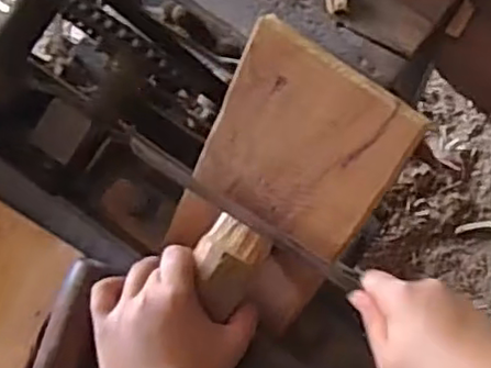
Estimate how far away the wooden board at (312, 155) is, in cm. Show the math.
Endpoints: (346, 64), (203, 280)
Actual size ≈ 19.0 cm
Apparent size = √((346 - 203)² + (280 - 64)²) = 259 px
Focal length ≈ 700 px
Depth = focal length × actual size / apparent size = 700 × 19.0 / 259 = 51.4 cm
